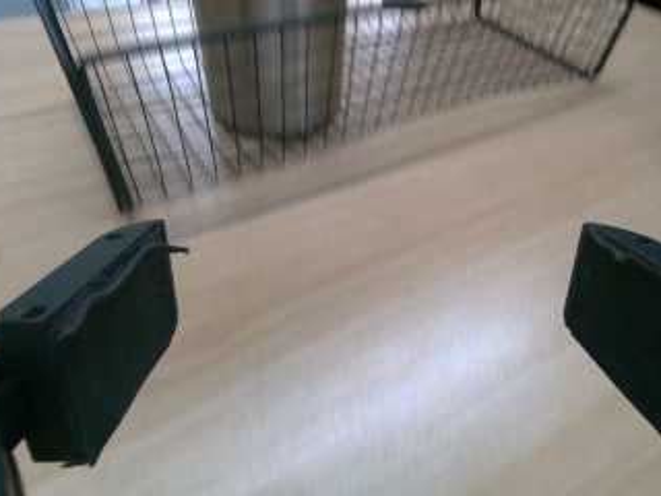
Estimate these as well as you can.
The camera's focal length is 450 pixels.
Q: Any cup in view? Write 1 for yes and 0 for no.
A: 1
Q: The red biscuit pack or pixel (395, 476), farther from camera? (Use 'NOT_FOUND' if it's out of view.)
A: NOT_FOUND
Q: Work out how far pixel (560, 156) is from the camera's viewpoint.
A: Somewhere near 10.7 inches.
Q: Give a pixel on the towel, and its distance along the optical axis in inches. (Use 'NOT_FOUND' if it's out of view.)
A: NOT_FOUND
Q: Is pixel (500, 459) set back farther from the camera than pixel (374, 164)? Write 1 for yes and 0 for no.
A: 0
